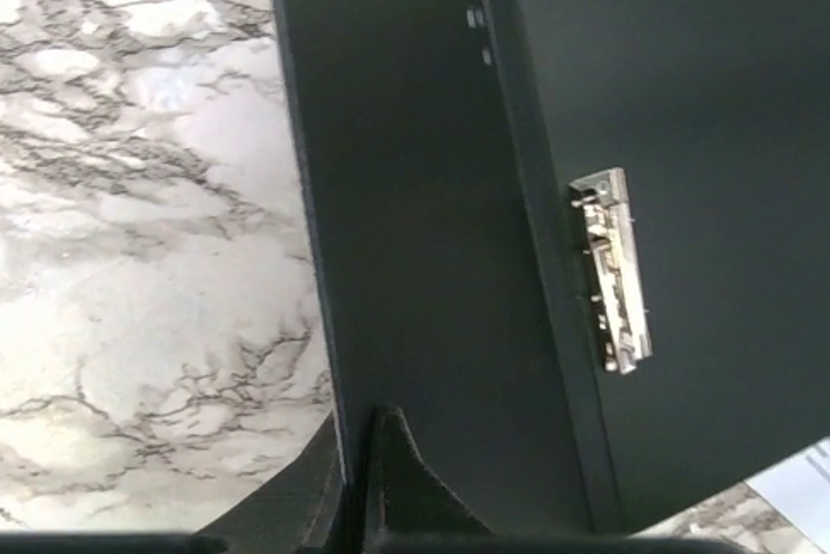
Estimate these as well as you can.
[INFO] metal clip (x, y): 609,268
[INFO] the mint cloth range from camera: Not found
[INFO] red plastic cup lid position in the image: Not in frame
